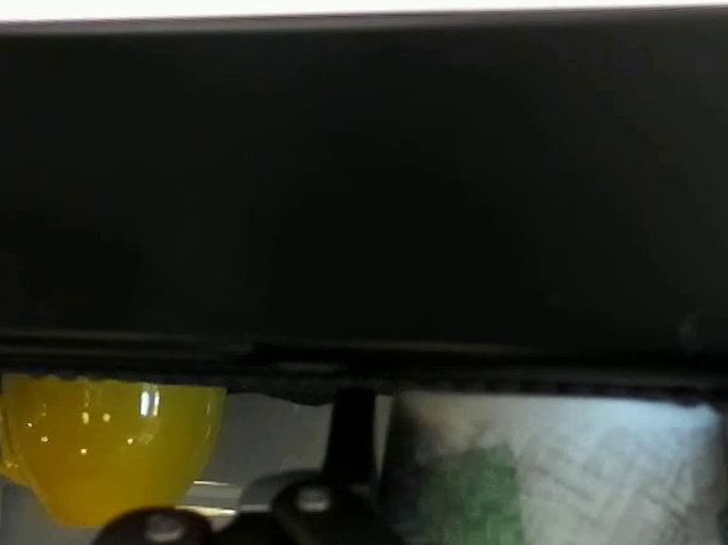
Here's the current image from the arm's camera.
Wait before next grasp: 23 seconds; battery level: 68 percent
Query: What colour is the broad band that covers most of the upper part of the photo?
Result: Black
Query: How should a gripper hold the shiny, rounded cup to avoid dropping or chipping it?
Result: Gently but securely
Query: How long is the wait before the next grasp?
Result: 23 seconds
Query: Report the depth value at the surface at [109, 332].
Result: About 0.134 m from the camera.
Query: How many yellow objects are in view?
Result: One
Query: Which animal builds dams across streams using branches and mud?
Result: Beaver
